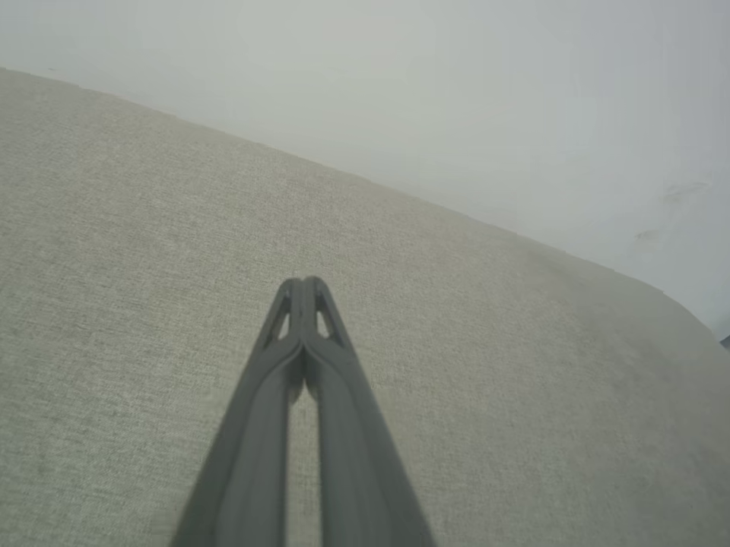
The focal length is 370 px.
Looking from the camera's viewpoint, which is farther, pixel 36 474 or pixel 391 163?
pixel 391 163

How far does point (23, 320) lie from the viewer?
176 millimetres

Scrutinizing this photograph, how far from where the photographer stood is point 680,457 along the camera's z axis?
1.080 ft

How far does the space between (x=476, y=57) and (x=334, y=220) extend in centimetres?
40.0

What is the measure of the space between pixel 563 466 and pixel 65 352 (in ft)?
1.029

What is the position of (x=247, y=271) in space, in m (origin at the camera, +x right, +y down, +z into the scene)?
(-0.086, -0.002, 0.265)

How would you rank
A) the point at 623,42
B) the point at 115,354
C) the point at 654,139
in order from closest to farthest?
the point at 115,354, the point at 623,42, the point at 654,139

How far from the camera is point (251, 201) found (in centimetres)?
33.0

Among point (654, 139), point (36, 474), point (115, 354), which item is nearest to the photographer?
point (36, 474)

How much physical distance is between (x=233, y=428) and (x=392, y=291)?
0.260 meters

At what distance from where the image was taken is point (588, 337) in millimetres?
398

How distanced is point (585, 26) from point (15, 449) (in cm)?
77.0

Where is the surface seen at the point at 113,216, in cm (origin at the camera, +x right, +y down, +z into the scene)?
(-18.1, -4.2, 24.9)

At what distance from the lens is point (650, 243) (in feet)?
2.778

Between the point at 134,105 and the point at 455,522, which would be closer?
the point at 455,522

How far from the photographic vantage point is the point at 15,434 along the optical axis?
14.5 cm

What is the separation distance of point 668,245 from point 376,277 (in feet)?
2.715

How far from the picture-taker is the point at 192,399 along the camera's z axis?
0.621 ft

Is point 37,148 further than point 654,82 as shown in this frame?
No

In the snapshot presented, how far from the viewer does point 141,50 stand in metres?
0.517

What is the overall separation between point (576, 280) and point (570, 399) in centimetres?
22.4

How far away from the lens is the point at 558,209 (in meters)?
0.770

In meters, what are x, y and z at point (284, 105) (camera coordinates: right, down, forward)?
(-0.132, -0.275, 0.588)
